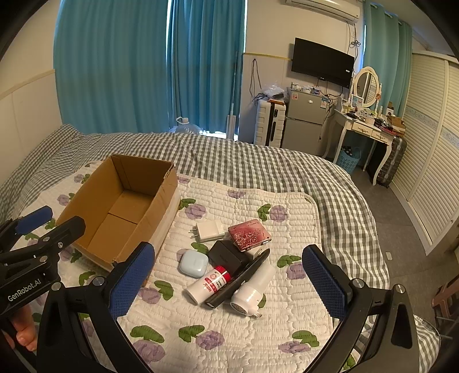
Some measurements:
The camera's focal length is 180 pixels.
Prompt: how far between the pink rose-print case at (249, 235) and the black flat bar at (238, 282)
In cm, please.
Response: 10 cm

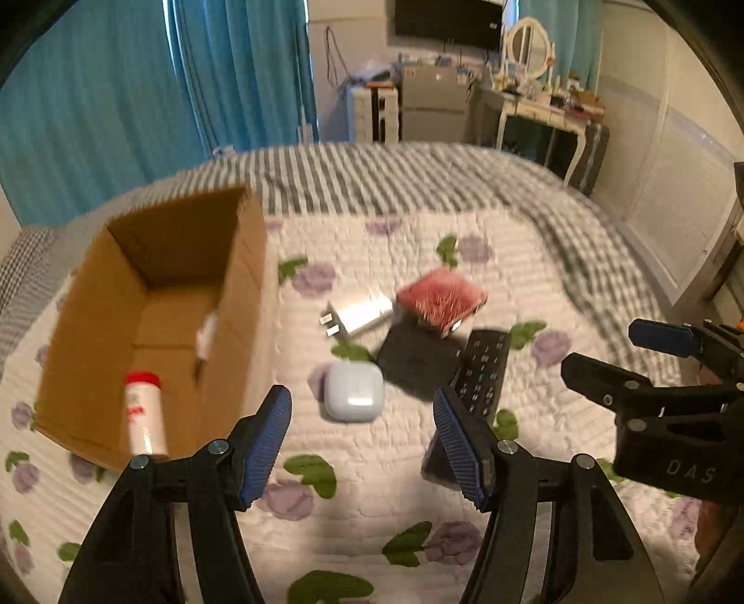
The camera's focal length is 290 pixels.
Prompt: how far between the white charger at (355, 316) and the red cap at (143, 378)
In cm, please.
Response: 20 cm

